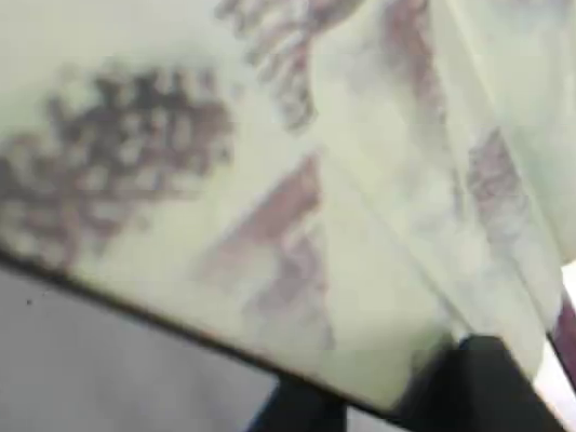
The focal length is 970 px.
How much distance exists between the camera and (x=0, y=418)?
26.0 cm

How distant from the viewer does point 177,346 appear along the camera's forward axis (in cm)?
30.2

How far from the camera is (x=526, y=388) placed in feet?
0.335

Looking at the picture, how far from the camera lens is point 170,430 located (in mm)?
304

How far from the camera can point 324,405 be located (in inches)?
3.98

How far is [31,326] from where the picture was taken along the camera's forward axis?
0.857 feet

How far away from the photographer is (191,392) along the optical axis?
0.308 m

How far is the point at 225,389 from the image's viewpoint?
0.319 m
